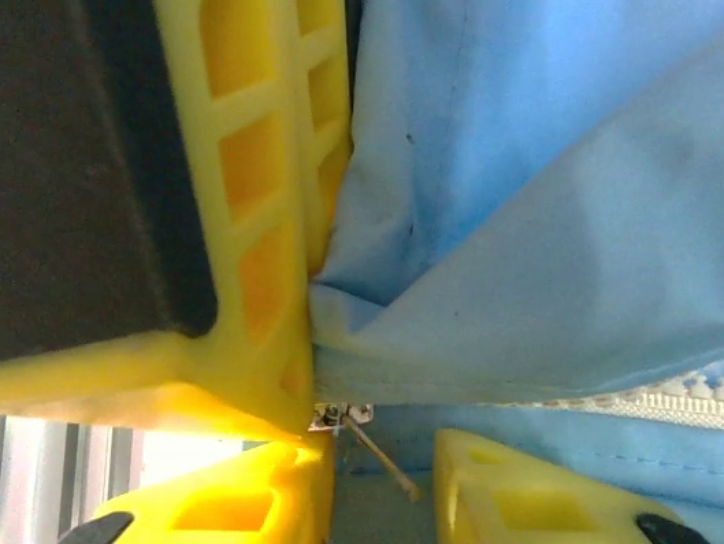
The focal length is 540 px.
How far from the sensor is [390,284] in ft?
0.269

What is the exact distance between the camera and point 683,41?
0.086m

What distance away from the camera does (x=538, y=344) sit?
78 mm

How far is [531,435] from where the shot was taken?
0.089 meters

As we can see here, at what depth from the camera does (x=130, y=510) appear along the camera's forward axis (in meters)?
0.066

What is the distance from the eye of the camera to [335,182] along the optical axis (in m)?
0.077

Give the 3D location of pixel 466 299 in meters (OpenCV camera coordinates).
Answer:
(0.015, 0.004, 0.076)

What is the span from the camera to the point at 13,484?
155 mm

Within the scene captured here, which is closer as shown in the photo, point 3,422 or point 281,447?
point 281,447

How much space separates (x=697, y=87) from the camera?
0.076m

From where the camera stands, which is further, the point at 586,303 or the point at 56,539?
the point at 56,539

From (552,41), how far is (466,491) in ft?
0.250

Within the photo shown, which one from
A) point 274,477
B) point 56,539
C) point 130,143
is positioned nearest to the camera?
point 130,143

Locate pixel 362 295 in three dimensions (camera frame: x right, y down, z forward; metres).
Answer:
(0.000, 0.003, 0.076)

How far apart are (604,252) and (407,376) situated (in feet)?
0.112

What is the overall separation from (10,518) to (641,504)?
0.166 meters

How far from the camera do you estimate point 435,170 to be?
0.093 meters

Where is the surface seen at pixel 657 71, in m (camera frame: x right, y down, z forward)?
(0.049, -0.033, 0.087)

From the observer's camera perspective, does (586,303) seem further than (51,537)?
No

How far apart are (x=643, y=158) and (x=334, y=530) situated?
0.264 ft

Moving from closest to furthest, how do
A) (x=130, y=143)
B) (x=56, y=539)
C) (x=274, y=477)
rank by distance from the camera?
(x=130, y=143) → (x=274, y=477) → (x=56, y=539)

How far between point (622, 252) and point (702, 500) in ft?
0.135

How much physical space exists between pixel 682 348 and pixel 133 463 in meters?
0.130
